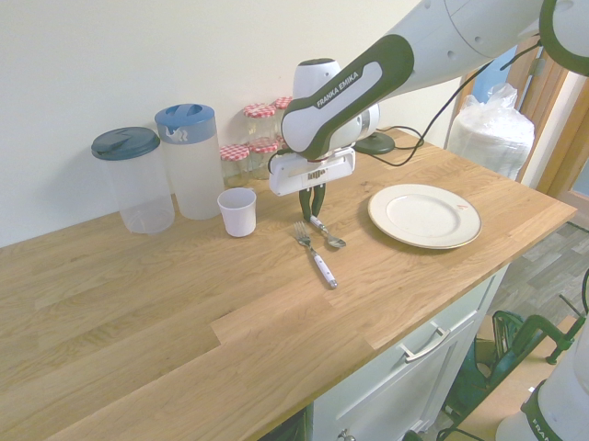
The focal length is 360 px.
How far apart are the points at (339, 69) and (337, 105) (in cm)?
16.7
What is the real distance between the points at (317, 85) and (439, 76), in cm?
24.3
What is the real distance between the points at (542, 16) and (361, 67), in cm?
18.9
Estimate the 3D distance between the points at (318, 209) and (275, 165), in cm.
17.2
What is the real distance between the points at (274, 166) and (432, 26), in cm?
38.2
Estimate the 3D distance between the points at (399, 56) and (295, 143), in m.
0.205
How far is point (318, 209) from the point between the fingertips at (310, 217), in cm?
3.1
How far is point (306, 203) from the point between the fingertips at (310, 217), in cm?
5.5
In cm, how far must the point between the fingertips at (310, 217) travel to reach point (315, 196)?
5.8
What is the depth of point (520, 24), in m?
0.363
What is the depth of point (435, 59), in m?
0.416
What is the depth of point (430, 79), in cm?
44.0
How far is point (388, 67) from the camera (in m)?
0.430
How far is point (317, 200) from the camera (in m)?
0.814
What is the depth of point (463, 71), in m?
0.432
